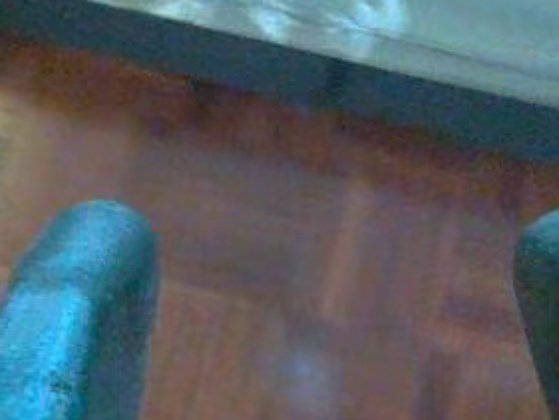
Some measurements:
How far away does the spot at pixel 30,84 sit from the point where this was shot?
About 689 millimetres from the camera.
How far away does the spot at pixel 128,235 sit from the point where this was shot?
About 91 millimetres from the camera.
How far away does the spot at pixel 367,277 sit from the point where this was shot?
About 679 millimetres from the camera.
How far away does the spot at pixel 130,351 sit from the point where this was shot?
About 85 millimetres from the camera.
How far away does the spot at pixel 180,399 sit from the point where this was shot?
About 667 millimetres from the camera.
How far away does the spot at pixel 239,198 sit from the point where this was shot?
About 685 millimetres from the camera.
